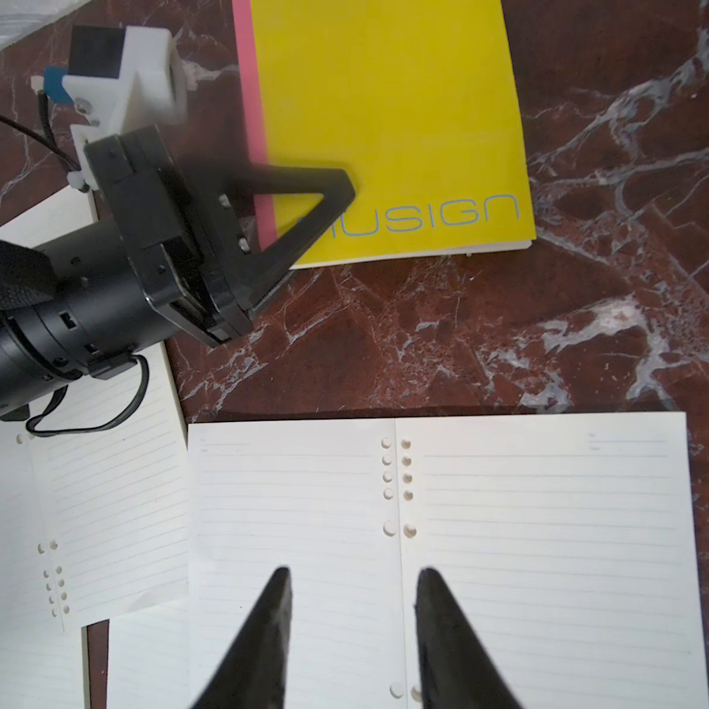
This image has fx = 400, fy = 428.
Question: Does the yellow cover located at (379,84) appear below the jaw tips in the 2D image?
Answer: No.

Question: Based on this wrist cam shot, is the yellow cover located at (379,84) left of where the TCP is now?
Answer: No.

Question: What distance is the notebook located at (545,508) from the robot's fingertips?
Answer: Roughly 0.167 metres.

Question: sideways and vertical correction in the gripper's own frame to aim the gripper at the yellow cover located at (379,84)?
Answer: 0.012 metres to the right, 0.114 metres up.

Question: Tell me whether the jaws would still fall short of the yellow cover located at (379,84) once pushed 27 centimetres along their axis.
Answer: No.

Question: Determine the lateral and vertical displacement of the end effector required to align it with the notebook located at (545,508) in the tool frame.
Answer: 0.105 metres to the right, 0.081 metres down.

